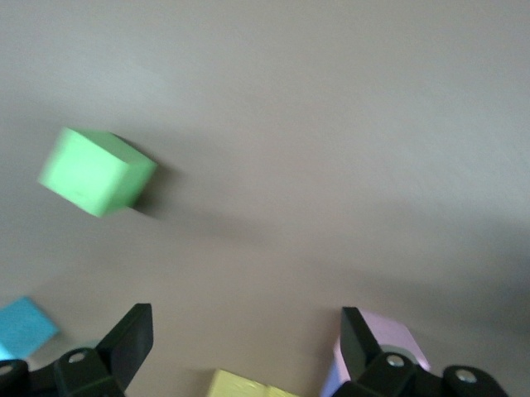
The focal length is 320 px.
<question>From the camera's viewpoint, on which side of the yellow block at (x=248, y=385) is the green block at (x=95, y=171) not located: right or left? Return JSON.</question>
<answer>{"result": "right"}</answer>
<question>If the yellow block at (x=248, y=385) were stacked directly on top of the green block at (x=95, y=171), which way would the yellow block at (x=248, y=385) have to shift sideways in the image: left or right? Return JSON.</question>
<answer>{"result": "left"}</answer>
